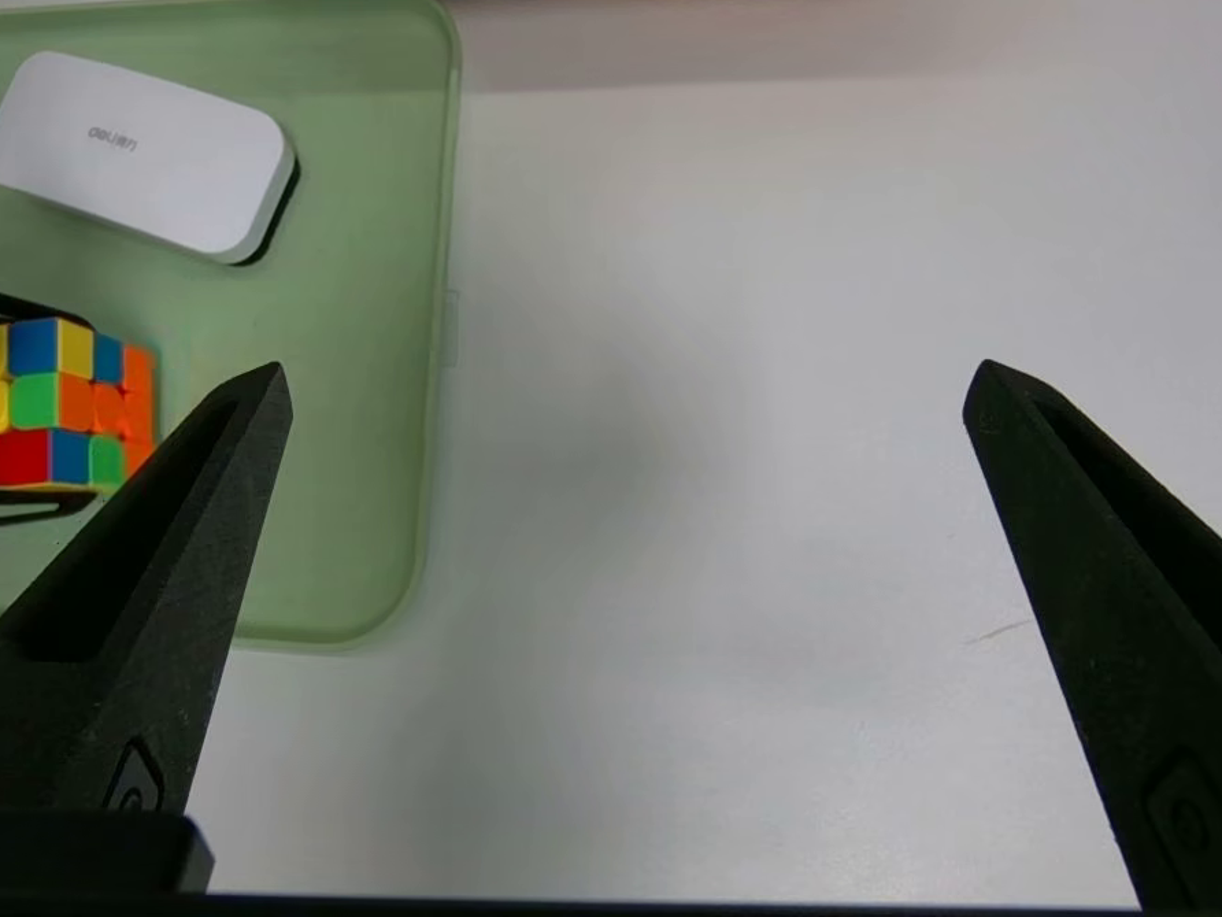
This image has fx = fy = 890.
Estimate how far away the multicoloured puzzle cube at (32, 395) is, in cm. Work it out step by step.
Actual span ≈ 5.8 cm
Opposite edges: (31, 487), (33, 320)
Span in the image = sqrt((33 - 31)^2 + (487 - 320)^2) = 167 px
Depth = focal length * actual span / span in the image = 890 * 5.8 / 167 = 30.9 cm
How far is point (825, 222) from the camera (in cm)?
33.1
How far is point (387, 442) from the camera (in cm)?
33.9
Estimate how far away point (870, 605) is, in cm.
30.2
